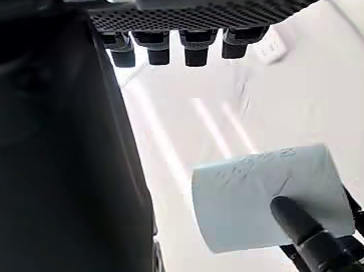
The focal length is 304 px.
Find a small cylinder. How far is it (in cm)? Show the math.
Position in the image: (268, 195)
Edge pixels: (194, 211), (343, 188)
Span in the image = √((343 - 194)² + (211 - 188)²) = 151 px
Actual span ≈ 11.1 cm
Depth = focal length × actual span / span in the image = 304 × 11.1 / 151 = 22.3 cm
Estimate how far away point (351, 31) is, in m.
0.73
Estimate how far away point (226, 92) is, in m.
0.91
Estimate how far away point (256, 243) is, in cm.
24.0
